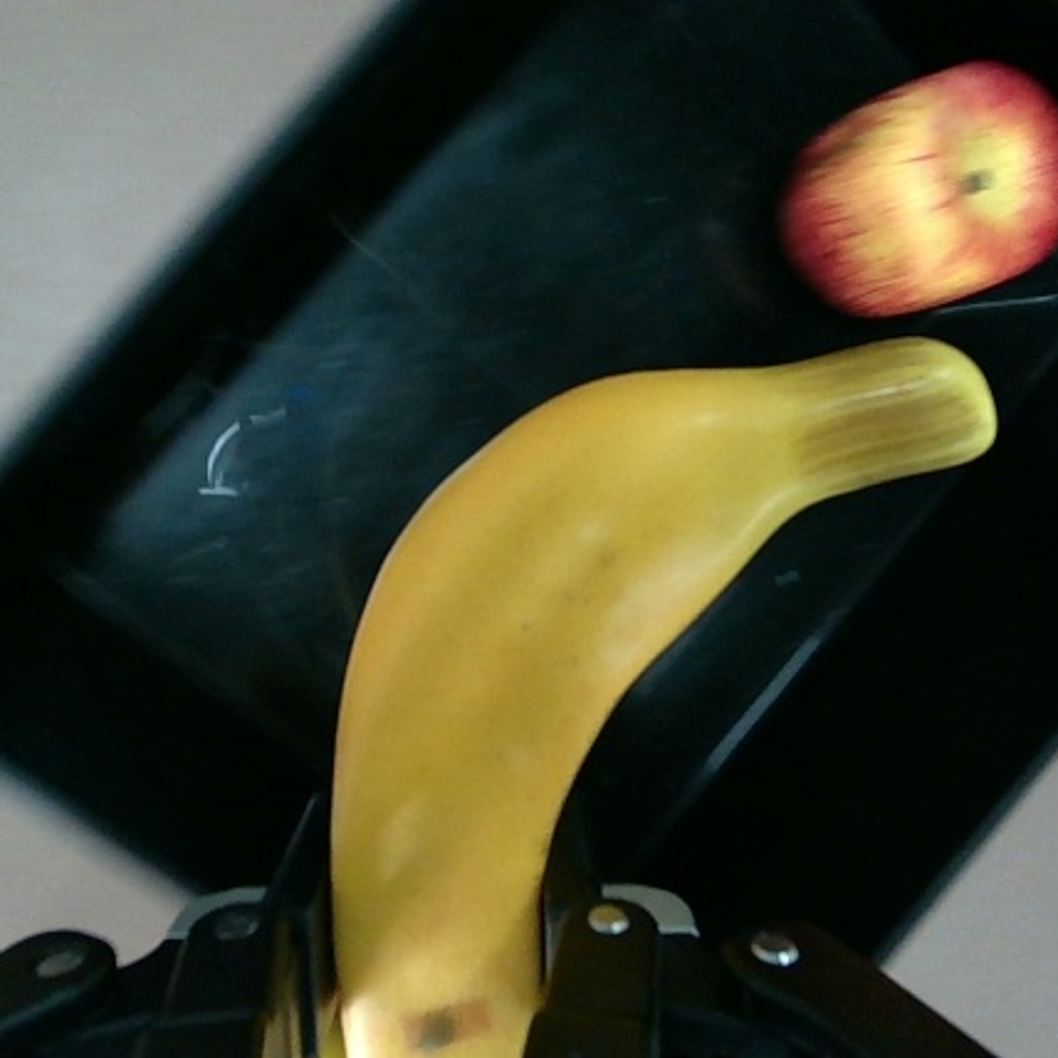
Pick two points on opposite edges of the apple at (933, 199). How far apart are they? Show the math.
Actual span ≈ 6.0 cm
Endpoints: (882, 97), (978, 289)
Span in the image = √((978 − 882)² + (289 − 97)²) = 215 px
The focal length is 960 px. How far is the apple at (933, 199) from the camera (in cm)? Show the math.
Distance from the camera = focal length × actual span ÷ span in the image = 960 × 6.0 ÷ 215 = 26.8 cm
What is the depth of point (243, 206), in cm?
21.2
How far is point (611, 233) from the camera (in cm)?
30.6
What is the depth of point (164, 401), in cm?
28.3
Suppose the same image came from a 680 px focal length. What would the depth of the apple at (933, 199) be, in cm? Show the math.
Distance from the camera = focal length × actual span ÷ span in the image = 680 × 6.0 ÷ 215 = 19.0 cm
